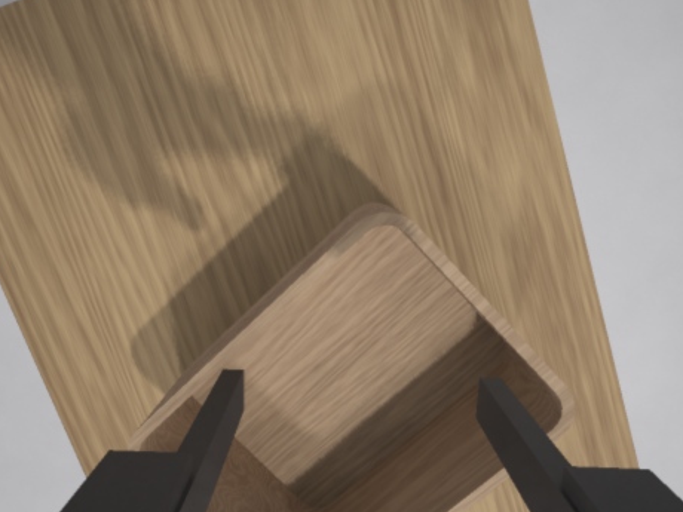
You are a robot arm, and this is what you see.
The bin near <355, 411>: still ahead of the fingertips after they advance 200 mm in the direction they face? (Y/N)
N.
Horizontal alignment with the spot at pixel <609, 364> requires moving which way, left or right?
Should be right.
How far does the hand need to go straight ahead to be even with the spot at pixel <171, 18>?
I'd say 123 mm.
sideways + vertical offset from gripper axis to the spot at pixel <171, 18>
The move is 92 mm left and 144 mm up.
